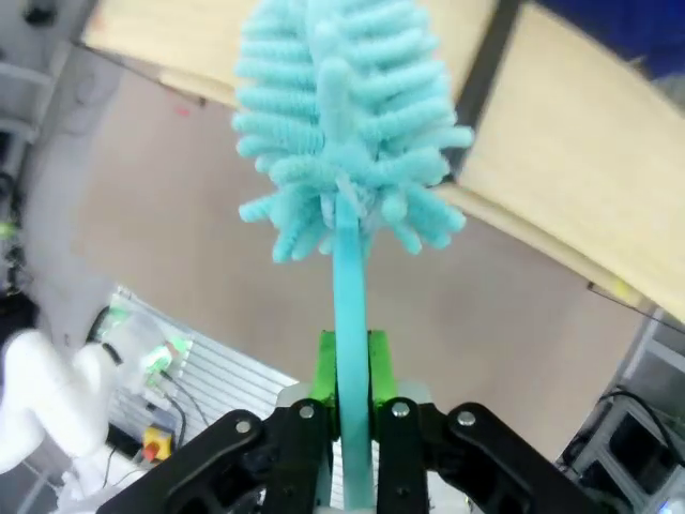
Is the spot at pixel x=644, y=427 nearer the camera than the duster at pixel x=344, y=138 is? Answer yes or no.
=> No.
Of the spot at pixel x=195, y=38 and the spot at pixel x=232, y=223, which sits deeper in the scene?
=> spot at pixel x=232, y=223
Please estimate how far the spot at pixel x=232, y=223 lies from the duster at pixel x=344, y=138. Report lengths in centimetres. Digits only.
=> 59.6
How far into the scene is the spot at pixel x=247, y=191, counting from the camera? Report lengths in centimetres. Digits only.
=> 66.4
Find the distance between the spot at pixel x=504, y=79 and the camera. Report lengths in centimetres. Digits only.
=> 28.7
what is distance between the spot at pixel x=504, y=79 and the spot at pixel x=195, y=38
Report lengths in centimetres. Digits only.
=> 28.2
